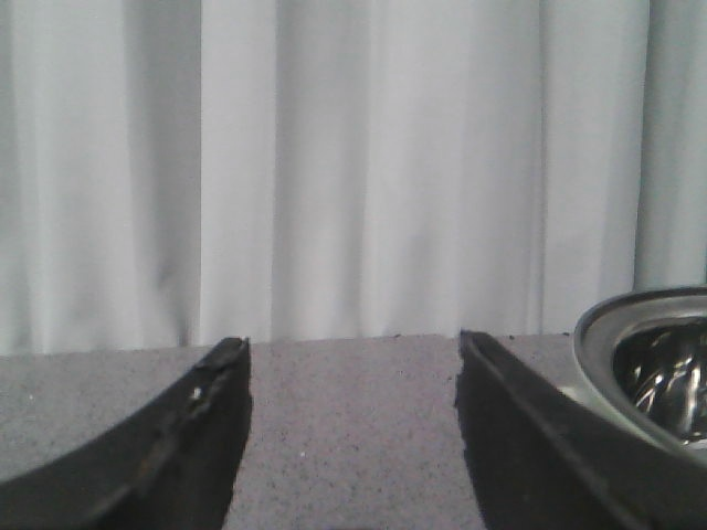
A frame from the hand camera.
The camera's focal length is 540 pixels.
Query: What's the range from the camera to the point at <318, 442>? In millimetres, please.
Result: about 415 mm
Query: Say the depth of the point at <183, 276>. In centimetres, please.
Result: about 57.7 cm
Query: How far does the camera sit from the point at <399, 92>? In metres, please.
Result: about 0.547 m
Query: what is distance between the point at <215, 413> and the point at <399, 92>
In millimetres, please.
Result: about 498 mm
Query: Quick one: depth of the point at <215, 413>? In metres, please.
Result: about 0.088 m
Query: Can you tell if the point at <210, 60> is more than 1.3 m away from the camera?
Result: no
